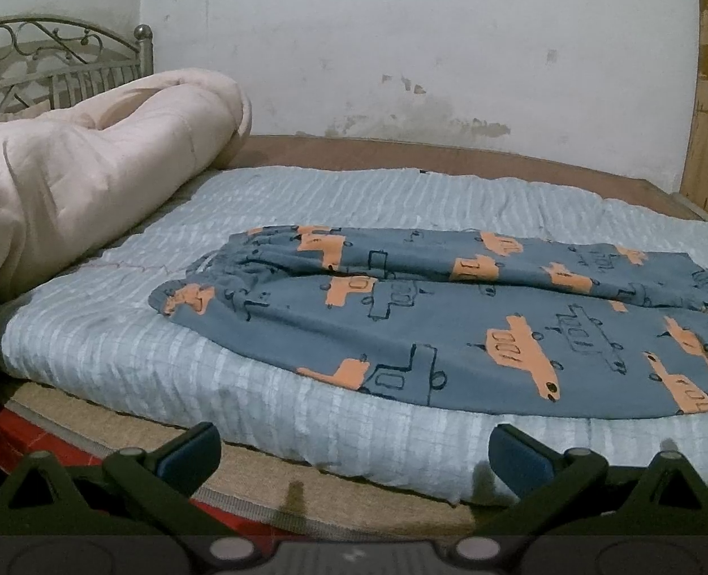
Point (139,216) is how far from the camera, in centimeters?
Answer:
Looks like 53 centimeters.
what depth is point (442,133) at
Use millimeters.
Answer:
Somewhere near 1473 millimeters.
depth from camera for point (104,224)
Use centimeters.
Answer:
Looks like 46 centimeters.
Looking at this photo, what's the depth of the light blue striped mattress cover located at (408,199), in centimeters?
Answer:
62 centimeters or so.
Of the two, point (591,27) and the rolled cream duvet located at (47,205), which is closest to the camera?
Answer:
The rolled cream duvet located at (47,205) is closest.
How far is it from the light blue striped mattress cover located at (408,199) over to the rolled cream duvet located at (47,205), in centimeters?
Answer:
About 49 centimeters, straight-line.
